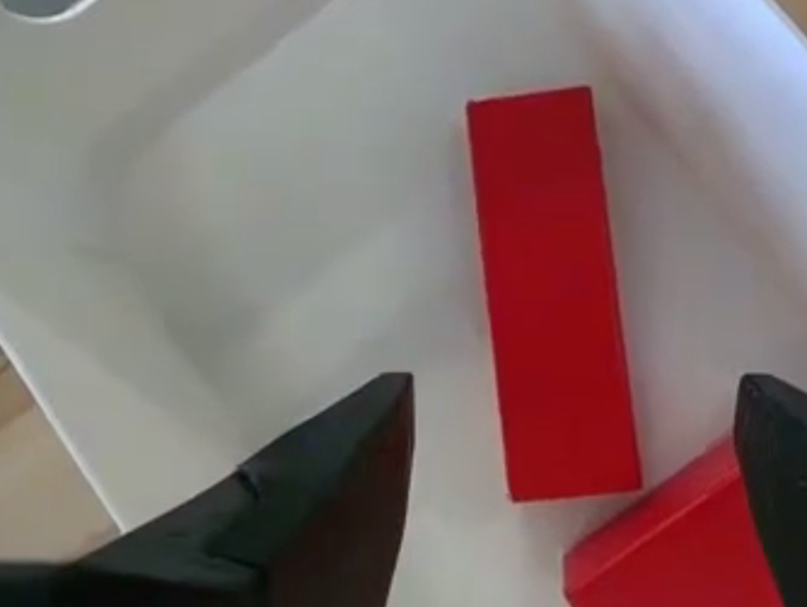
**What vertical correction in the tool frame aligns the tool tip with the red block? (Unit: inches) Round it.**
Down by 2 in

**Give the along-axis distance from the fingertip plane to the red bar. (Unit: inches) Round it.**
3 in

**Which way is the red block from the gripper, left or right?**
Right

